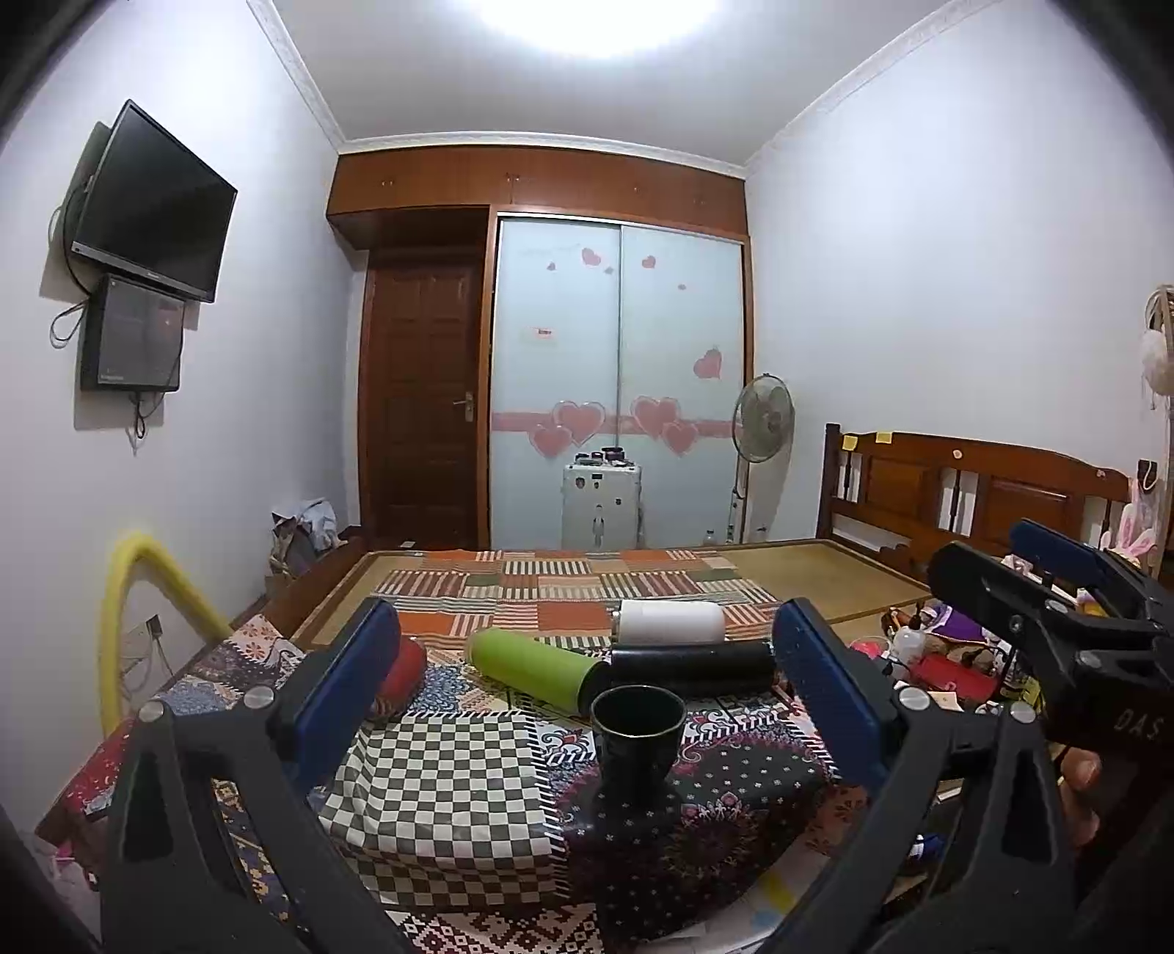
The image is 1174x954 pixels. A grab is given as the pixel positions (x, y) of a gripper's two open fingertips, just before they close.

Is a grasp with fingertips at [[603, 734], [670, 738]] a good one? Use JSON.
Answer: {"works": false, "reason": "too_narrow"}

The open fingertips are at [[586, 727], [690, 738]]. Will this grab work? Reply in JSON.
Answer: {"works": true}

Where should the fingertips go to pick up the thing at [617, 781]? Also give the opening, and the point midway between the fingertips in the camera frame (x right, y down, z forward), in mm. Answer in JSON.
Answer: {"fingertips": [[580, 734], [693, 739]], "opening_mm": 90, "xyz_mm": [38, 209, 309]}

